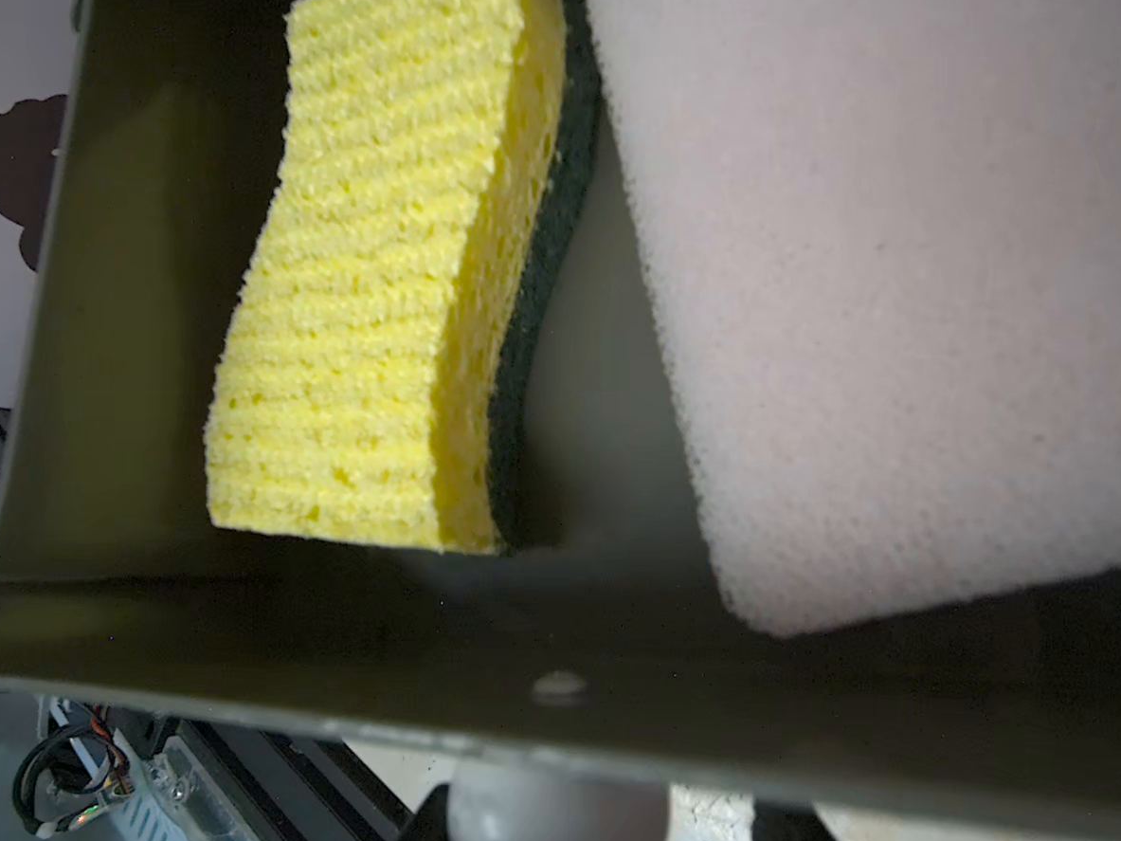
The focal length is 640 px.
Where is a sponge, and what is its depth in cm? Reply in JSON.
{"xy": [381, 301], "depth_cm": 11.7}
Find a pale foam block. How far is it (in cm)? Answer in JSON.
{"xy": [1049, 250], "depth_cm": 7.8}
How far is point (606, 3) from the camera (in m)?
0.109
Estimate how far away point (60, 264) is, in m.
0.119
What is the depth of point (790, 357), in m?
0.091
